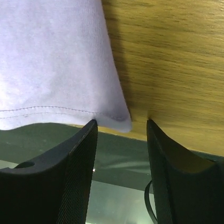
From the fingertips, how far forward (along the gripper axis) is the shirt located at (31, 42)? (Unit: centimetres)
1.4 cm along the approach axis.
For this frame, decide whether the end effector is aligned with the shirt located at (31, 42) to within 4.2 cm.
no
